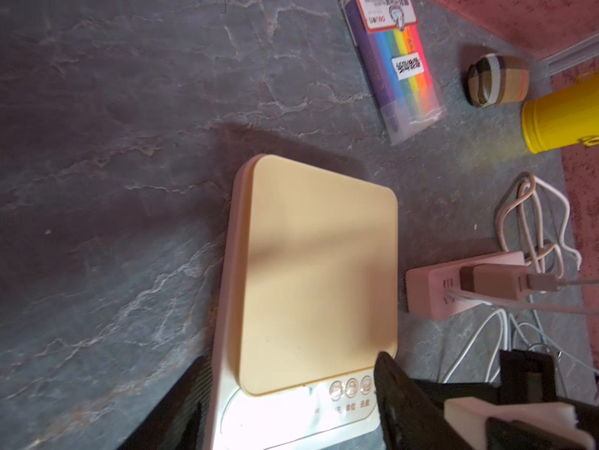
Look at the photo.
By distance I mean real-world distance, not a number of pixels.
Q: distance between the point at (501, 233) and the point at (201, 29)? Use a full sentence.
Measured point to point, the point at (501, 233) and the point at (201, 29) are 43.5 cm apart.

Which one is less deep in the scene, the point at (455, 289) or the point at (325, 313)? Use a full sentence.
Between the point at (455, 289) and the point at (325, 313), the one closer to the camera is the point at (325, 313).

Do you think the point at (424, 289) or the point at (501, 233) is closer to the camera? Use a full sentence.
Between the point at (424, 289) and the point at (501, 233), the one that comes first in depth is the point at (424, 289).

